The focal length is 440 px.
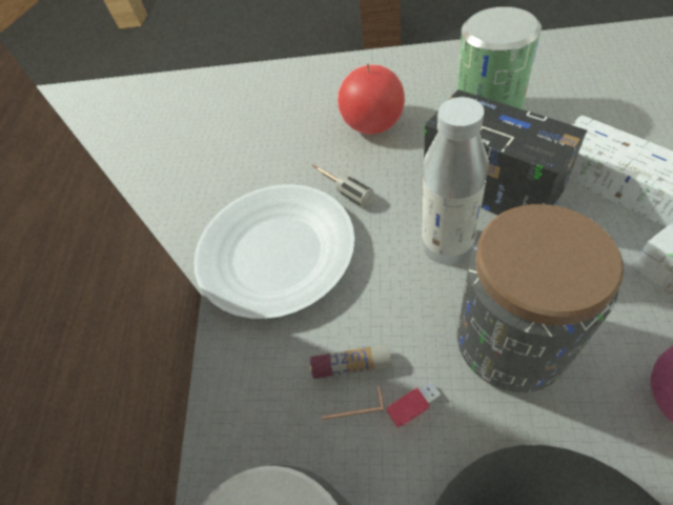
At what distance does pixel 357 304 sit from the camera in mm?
404

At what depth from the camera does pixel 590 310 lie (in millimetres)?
238

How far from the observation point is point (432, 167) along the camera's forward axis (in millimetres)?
331

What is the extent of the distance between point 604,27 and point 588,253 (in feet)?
1.613

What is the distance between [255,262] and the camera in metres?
0.443

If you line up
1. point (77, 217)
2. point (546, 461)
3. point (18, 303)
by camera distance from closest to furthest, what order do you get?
point (18, 303) < point (77, 217) < point (546, 461)

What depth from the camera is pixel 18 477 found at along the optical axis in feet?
0.651

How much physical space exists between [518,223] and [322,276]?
191 mm

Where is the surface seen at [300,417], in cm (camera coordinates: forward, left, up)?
(35.3, 2.9, -13.1)

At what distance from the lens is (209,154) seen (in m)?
0.556

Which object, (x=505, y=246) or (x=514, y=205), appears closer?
(x=505, y=246)

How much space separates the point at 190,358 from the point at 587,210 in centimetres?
39.4

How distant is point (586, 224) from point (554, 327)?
6.8cm

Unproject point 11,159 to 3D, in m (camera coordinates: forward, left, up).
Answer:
(0.220, 0.162, 0.046)

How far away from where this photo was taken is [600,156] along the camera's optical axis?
415 millimetres

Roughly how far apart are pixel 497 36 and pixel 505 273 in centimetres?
27.9

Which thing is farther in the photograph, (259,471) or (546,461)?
(546,461)

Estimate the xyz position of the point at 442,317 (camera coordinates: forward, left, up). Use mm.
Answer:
(385, -92, -56)

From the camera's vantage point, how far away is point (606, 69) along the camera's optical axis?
53.9 centimetres

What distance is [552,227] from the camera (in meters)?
0.270

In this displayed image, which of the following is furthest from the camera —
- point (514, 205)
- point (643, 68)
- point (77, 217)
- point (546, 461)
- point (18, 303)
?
point (643, 68)

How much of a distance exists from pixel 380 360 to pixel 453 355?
6.2 cm
